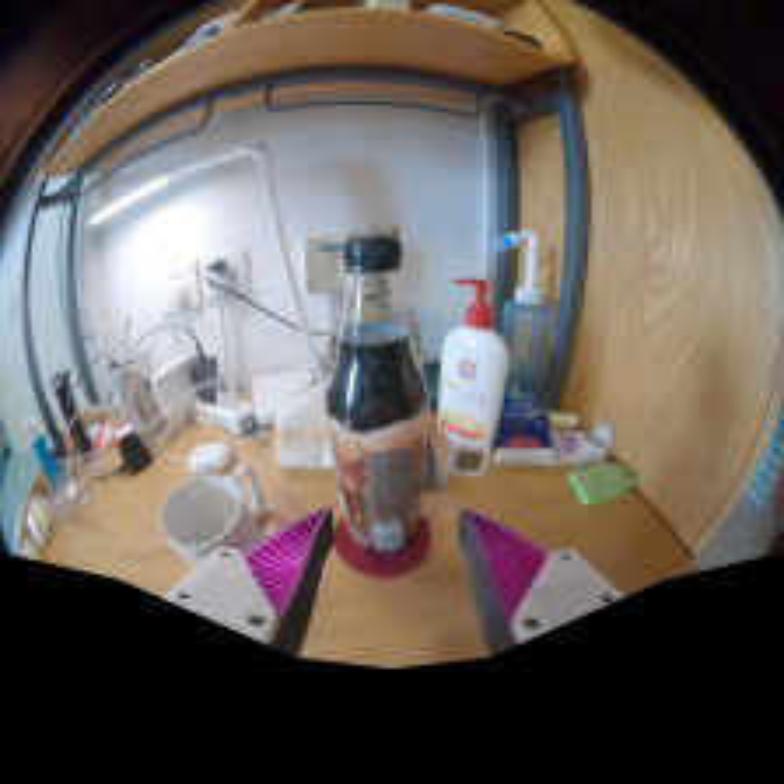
Question: The arm sets a ruler down so it separates the white cup from the dark bottle at (376, 393). Which side of the ruler is the dark bottle at (376, 393) on in the image, left or right? Return JSON.
Answer: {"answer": "right"}

Question: In pixel coordinates where y counts downward from the top row, which of the white cup or the dark bottle at (376, 393) has the larger y value? Return JSON.
Answer: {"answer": "the white cup"}

Question: If someone named the wrong side of the white cup for the dark bottle at (376, 393) from the camera's view, which side would a correction say: left or right? Return JSON.
Answer: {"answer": "right"}

Question: Should the photographer's focus distance for the dark bottle at (376, 393) be set farther or nearer compared with that for the white cup? Return JSON.
Answer: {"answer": "nearer"}

